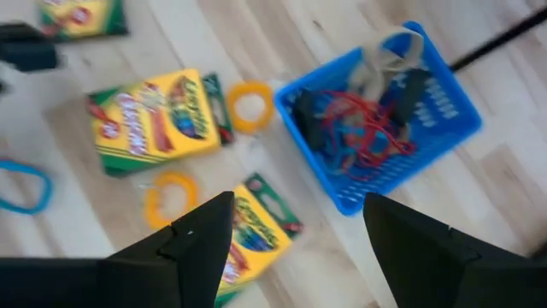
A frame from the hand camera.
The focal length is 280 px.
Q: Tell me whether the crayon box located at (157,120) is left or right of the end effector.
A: left
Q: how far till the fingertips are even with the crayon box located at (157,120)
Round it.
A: 13 cm
